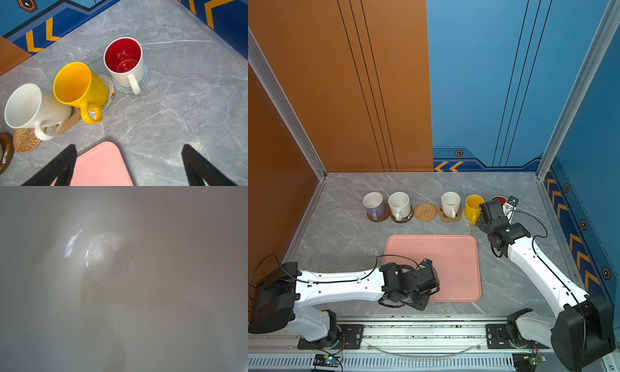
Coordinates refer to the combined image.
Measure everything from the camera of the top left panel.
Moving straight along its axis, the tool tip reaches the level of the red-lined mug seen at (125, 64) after 0.220 m.
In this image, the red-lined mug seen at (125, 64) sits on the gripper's left.
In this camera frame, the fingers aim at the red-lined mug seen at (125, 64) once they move up.
